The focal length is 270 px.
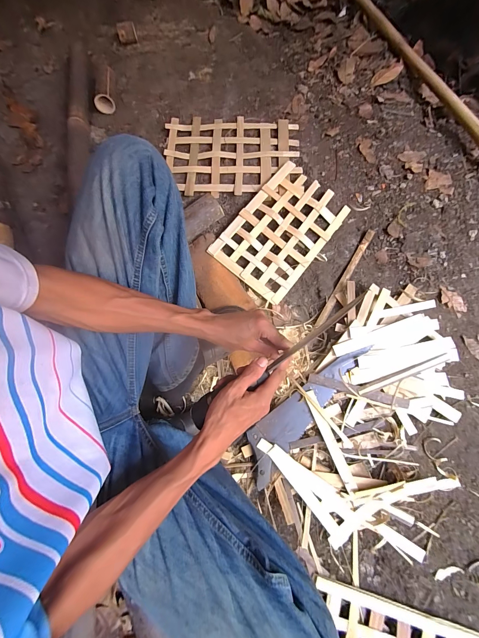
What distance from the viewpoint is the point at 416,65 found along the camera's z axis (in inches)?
34.17

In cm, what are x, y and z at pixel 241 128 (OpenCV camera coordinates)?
(0.7, -57.2, 82.1)

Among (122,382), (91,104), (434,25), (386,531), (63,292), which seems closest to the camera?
(63,292)

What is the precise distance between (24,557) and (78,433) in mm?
124

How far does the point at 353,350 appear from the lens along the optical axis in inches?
25.18

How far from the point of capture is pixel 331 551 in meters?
0.571

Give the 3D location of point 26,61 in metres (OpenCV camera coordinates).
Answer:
(-0.683, -0.827, 0.875)

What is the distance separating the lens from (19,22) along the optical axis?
926 millimetres

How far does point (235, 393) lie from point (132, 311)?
184 mm

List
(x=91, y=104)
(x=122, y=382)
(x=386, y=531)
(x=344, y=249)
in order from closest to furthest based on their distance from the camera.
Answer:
(x=122, y=382)
(x=386, y=531)
(x=344, y=249)
(x=91, y=104)

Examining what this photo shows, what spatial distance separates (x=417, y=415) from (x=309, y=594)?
0.426 metres

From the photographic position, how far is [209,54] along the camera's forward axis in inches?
34.83

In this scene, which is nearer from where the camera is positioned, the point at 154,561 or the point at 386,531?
the point at 154,561

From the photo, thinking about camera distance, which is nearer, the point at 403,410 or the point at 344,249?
the point at 403,410

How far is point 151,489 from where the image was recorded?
1.058 ft

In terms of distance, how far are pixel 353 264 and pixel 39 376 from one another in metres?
0.698

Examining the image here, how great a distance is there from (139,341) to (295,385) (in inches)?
14.28

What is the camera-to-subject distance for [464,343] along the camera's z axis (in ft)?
2.200

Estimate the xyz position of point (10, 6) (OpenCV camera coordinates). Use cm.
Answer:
(-80.2, -109.4, 95.4)

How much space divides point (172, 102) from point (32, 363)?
2.978 ft

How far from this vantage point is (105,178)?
36.9 cm

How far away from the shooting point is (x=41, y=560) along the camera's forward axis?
225mm

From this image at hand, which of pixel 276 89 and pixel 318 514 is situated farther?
pixel 276 89
